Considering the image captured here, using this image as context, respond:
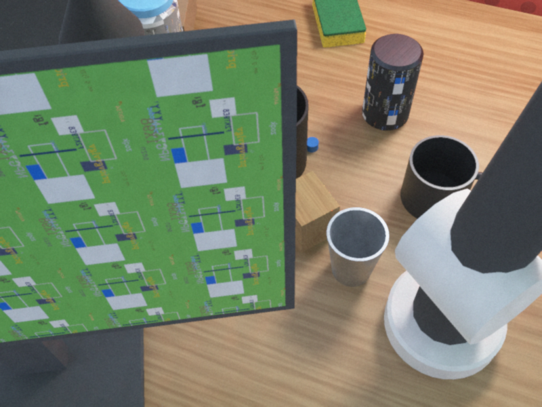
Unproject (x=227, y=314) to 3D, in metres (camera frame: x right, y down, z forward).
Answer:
(-0.041, 0.105, 0.581)

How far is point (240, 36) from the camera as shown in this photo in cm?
30.2

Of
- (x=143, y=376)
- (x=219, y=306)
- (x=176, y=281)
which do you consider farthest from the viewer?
(x=143, y=376)

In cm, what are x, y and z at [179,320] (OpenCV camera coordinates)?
(-8.6, 11.0, 57.9)

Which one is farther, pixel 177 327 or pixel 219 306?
pixel 177 327

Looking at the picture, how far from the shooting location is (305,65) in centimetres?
92.8

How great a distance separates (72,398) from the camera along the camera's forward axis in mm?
655

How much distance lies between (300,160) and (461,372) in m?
0.317

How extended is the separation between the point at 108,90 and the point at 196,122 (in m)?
0.053

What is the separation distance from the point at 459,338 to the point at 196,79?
1.447 ft

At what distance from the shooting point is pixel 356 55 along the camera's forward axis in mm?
936

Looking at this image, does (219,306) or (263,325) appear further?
(263,325)

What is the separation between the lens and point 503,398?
0.652m

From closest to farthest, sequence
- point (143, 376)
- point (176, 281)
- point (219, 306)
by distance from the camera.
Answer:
1. point (176, 281)
2. point (219, 306)
3. point (143, 376)

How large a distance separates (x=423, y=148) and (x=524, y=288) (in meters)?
0.288

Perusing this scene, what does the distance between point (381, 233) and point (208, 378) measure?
0.816 ft

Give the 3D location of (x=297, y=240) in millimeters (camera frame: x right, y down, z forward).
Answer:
(32, 45, 744)

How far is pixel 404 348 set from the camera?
2.142ft

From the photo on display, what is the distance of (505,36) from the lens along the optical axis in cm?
95.0

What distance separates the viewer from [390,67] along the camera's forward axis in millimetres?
755

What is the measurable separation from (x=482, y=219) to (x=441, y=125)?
0.383m

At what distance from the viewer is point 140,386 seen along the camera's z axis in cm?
66.0
